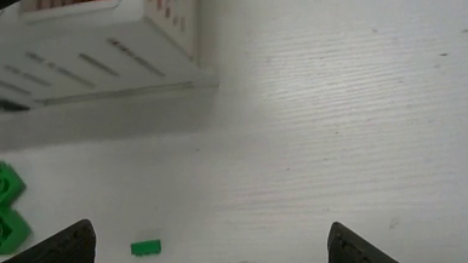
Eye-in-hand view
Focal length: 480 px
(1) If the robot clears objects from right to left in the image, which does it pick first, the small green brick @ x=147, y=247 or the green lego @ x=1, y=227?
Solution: the small green brick
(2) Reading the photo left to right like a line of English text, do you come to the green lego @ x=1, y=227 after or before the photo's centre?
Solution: before
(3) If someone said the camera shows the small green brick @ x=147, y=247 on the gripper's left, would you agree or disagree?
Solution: agree
